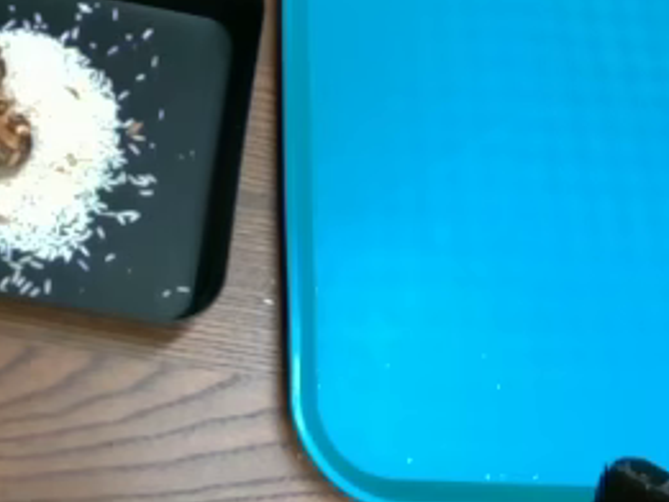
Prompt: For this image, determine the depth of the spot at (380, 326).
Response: approximately 40.5 cm

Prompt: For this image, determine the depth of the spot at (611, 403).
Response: approximately 42.3 cm

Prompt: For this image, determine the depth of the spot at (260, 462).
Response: approximately 37.4 cm

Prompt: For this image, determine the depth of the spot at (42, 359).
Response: approximately 36.1 cm

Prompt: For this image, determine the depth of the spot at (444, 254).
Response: approximately 42.4 cm

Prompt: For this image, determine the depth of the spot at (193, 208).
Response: approximately 39.7 cm

